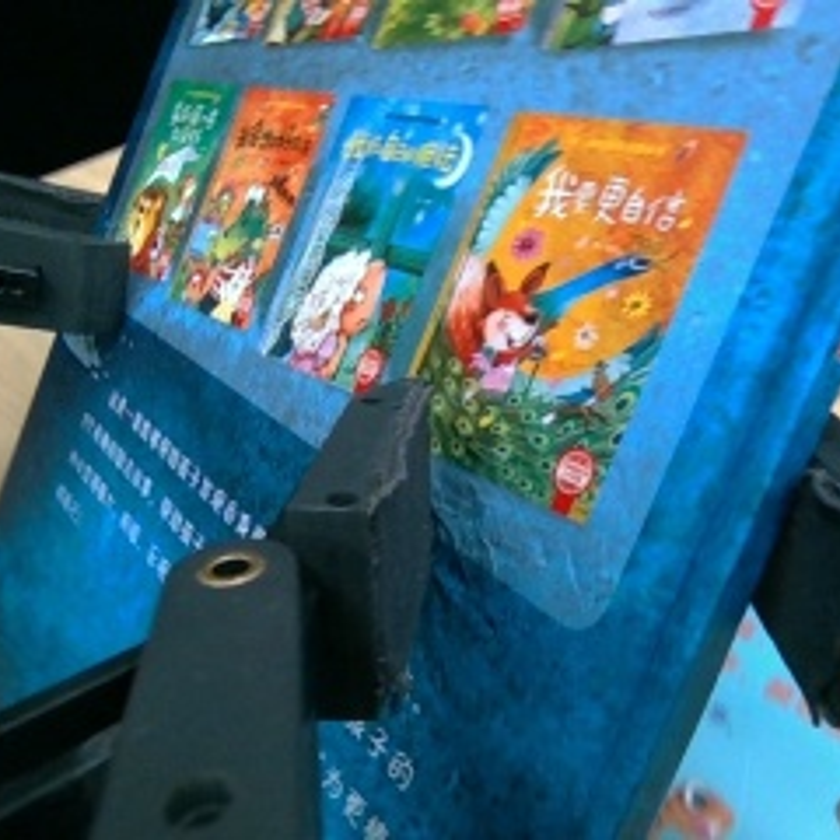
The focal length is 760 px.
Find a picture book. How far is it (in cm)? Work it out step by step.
Pixel: (267, 162)
Edges: (206, 312), (292, 94)
Span in the image = √((292 - 206)² + (312 - 94)²) = 234 px
Real span ≈ 5.3 cm
Distance from the camera = focal length × real span / span in the image = 760 × 5.3 / 234 = 17.2 cm
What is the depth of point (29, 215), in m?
0.219
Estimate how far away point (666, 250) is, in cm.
9.0
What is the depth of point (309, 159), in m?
0.163
